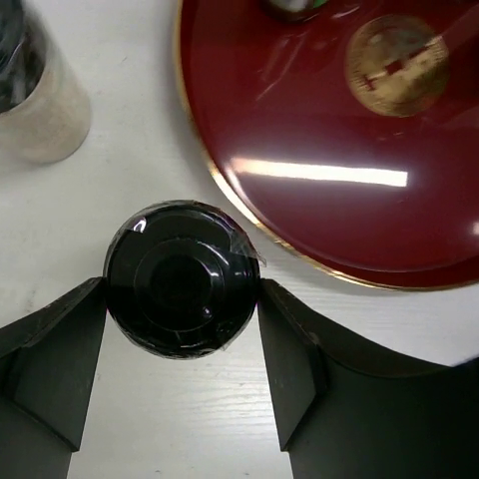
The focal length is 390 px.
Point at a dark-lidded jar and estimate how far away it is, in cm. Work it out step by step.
Location: (182, 279)
Opposite edges: (181, 201), (181, 358)
Span in the image = 358 − 201 = 157 px
Real span ≈ 5.7 cm
Depth = focal length × real span / span in the image = 390 × 5.7 / 157 = 14.2 cm
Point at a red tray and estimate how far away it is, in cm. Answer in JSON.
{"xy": [311, 230], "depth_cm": 25.8}
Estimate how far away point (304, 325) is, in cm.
9.5
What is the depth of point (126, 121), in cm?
25.6
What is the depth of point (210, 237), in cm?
13.9
